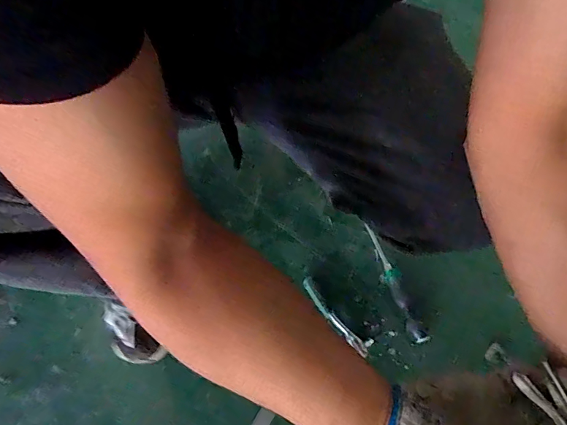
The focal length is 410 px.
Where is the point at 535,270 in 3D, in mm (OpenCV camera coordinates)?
(190, 44, 308)

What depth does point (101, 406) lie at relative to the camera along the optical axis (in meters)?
0.574

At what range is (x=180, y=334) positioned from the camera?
0.900 ft

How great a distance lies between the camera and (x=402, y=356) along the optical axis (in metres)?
0.617

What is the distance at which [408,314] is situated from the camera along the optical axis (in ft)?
2.090

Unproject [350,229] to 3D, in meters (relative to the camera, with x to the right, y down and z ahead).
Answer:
(0.115, 0.030, 0.705)

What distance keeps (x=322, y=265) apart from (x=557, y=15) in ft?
1.608

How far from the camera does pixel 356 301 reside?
0.656 meters

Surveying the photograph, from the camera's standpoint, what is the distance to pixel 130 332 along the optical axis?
1.858ft

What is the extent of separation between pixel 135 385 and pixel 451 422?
44.1cm

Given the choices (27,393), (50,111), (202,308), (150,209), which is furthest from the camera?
(27,393)

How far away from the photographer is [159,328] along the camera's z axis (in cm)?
27.2

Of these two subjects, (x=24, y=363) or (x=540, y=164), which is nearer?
(x=540, y=164)

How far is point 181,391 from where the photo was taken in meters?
0.578

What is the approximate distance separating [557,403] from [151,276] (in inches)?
12.16

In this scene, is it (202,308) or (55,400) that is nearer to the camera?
(202,308)

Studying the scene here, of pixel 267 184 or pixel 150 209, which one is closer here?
pixel 150 209

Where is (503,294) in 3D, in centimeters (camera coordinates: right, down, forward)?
(35.1, 13.1, 65.1)

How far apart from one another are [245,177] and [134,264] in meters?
0.446

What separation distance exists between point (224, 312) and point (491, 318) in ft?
1.704

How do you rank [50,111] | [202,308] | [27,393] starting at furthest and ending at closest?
[27,393]
[202,308]
[50,111]

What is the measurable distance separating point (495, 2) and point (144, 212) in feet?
0.947

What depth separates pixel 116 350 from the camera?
57.5 centimetres
